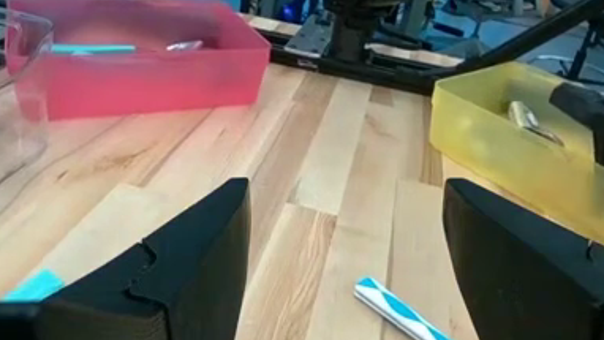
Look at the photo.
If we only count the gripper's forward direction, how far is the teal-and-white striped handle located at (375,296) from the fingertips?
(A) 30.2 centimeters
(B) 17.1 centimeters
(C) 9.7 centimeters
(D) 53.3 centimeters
B
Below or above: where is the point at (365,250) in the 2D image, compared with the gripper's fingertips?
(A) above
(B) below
B
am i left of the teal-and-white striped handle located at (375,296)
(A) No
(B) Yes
B
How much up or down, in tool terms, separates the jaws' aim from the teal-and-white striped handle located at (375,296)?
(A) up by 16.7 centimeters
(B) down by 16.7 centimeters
B
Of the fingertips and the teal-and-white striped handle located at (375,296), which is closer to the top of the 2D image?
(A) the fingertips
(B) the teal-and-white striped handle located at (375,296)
A
